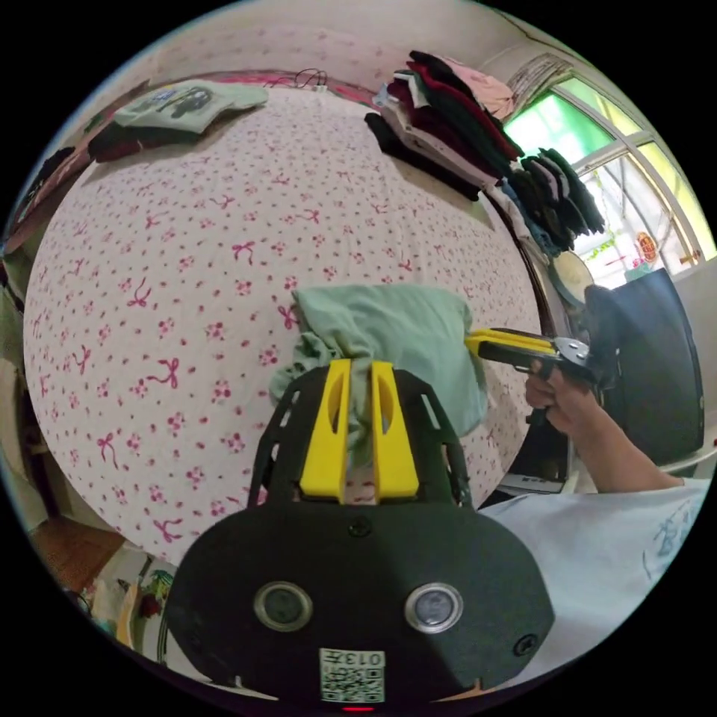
the point at (x=475, y=250) depth from viewpoint	40.9cm
the point at (x=438, y=211) compared to the point at (x=246, y=261), nearer	The point at (x=246, y=261)
camera-to-point at (x=242, y=365) distance	16.9cm
